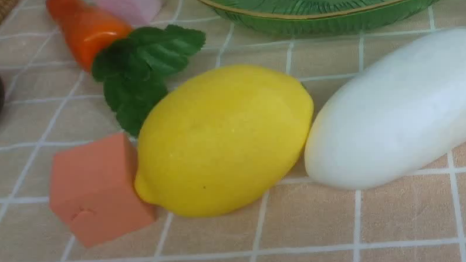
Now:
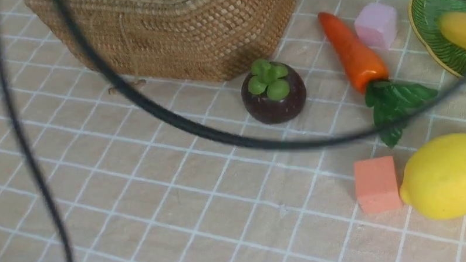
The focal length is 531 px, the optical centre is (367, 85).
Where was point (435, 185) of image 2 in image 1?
[181, 142]
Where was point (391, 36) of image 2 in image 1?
[151, 3]
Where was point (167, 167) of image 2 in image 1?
out of view
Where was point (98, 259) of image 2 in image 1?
out of view
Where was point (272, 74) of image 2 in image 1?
out of view
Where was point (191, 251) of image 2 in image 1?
out of view
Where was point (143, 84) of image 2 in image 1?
out of view
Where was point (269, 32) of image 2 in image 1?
out of view
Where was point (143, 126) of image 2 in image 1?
out of view
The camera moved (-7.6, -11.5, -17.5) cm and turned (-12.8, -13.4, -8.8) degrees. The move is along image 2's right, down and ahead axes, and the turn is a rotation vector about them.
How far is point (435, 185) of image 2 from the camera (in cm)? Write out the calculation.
Match in image 1: (181, 142)
Lens distortion: small
Without the rotation = (181, 142) rotated by (12.8, 13.4, 8.8) degrees = (314, 4)
Disparity in y = 4 - 185 = -181 px
Pixels from centre = 4 - 85 = -81 px
Depth = (focal length * move down - pixels from centre * move ahead) / disparity = (531 * (-11.5) - (-81) * (-17.5)) / (-181) = (-6106.5 - 1417.5) / (-181) = -7524 / (-181) = 41.6 cm
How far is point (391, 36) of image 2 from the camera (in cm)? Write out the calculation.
Match in image 1: (151, 3)
Lens distortion: small
Without the rotation = (151, 3) rotated by (12.8, 13.4, 8.8) degrees = (300, -139)
Disparity in y = -139 - 36 = -175 px
Pixels from centre = -139 - 85 = -224 px
Depth = (focal length * move down - pixels from centre * move ahead) / disparity = (531 * (-11.5) - (-224) * (-17.5)) / (-175) = (-6106.5 - 3920) / (-175) = -10026.5 / (-175) = 57.3 cm
